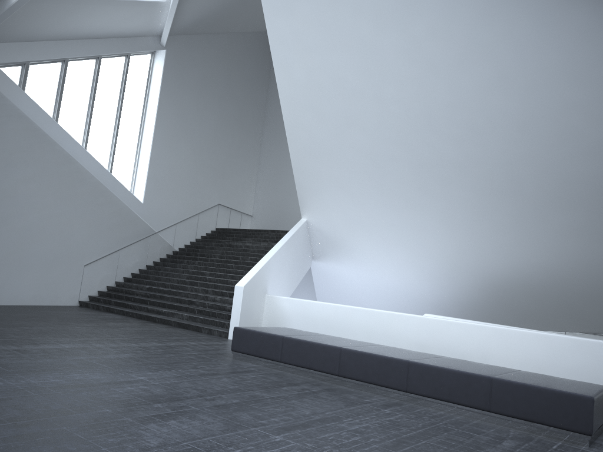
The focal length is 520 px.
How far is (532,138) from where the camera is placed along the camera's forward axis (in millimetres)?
10232

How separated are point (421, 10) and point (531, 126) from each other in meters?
3.07

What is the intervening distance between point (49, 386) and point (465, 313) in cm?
1260

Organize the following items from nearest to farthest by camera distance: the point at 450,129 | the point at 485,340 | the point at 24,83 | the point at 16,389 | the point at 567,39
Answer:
the point at 16,389, the point at 567,39, the point at 485,340, the point at 450,129, the point at 24,83

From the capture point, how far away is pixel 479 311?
15.2m

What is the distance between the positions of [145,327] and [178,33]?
12.3 m

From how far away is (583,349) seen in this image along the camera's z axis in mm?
9364

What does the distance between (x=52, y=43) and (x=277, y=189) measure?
43.3ft

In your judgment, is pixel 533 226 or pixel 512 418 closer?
pixel 512 418

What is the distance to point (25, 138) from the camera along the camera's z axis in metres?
14.2

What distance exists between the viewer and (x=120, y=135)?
1847 cm

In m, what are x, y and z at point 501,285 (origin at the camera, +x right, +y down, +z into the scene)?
(5.27, 1.56, 13.78)

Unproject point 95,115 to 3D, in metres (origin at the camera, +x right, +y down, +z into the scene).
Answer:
(-6.84, -3.66, 17.31)

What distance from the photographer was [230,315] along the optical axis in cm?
1331

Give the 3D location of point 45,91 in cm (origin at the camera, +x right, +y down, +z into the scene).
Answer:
(-758, -398, 1543)

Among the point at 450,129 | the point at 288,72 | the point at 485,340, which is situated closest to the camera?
the point at 485,340

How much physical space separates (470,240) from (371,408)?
25.6 ft

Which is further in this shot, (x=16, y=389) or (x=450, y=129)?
(x=450, y=129)

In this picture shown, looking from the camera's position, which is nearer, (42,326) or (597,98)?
(597,98)

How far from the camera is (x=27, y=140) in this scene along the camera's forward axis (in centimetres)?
1428

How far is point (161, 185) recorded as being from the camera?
19838mm

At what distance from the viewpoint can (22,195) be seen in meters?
14.2

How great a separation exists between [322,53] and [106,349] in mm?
8034
